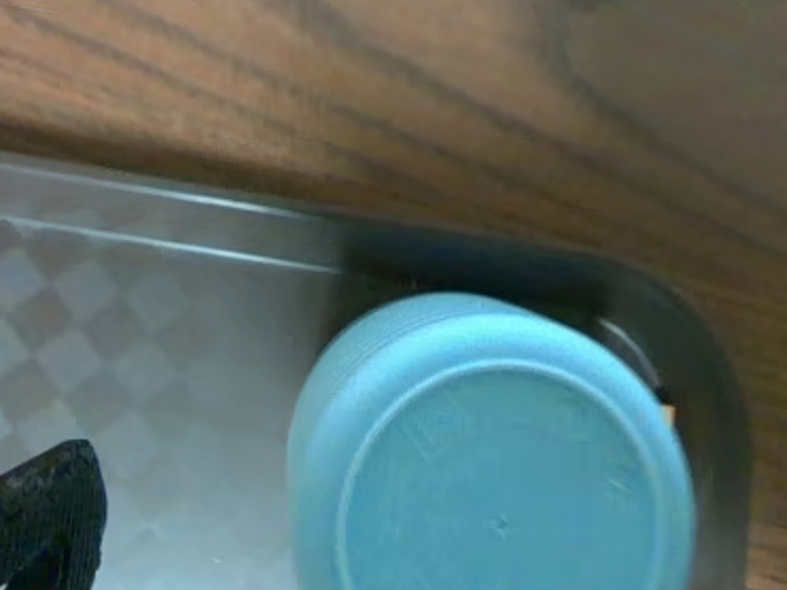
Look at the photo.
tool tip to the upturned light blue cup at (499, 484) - 6 mm
